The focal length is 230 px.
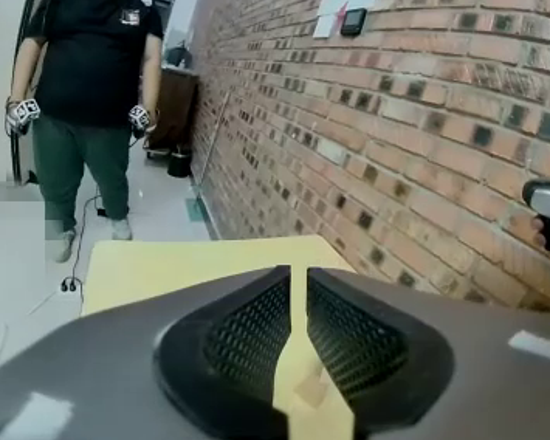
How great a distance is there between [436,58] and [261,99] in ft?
2.83

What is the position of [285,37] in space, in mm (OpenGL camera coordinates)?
(37, 822, -848)

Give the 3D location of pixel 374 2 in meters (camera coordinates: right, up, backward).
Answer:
(0.293, 0.629, -0.454)

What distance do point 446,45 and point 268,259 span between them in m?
0.66

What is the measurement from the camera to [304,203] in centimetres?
82.3

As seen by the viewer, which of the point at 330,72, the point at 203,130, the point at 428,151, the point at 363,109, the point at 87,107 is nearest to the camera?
the point at 428,151

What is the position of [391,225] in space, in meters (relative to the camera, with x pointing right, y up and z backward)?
(0.283, -0.023, -0.542)

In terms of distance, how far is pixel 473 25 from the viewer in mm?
273

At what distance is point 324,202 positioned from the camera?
0.74 metres

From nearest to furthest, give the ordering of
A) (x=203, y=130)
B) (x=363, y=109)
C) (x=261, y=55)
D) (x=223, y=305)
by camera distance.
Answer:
(x=223, y=305) → (x=363, y=109) → (x=261, y=55) → (x=203, y=130)

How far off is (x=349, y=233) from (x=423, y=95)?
417mm

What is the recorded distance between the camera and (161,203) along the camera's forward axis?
190.6 centimetres

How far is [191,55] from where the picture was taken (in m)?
2.87

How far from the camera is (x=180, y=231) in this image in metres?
1.73

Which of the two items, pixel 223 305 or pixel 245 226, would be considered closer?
pixel 223 305

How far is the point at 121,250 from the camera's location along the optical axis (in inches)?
18.12

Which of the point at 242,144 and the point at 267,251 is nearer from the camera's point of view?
the point at 267,251

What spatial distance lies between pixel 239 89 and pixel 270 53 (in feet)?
1.28

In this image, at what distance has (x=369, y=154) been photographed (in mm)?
571

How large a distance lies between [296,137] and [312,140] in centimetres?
9.6

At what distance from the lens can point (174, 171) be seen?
2255mm

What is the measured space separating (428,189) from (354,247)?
0.869 feet

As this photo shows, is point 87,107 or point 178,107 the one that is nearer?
point 87,107
